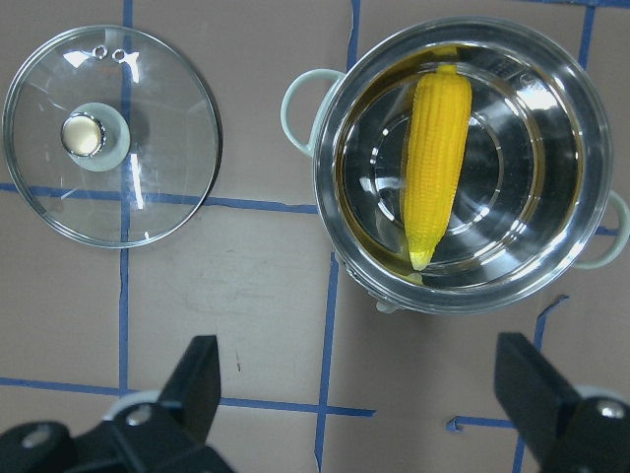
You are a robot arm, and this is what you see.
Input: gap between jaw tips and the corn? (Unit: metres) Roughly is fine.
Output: 0.28
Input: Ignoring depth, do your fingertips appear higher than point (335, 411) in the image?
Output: yes
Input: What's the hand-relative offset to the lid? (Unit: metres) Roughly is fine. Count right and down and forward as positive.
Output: [-0.23, -0.07, 0.32]
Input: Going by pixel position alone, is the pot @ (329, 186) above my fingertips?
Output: yes
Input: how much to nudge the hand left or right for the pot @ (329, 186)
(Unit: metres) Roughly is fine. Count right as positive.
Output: -0.01
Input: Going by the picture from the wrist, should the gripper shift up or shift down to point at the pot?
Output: up
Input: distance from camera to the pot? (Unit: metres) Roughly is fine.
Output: 0.38
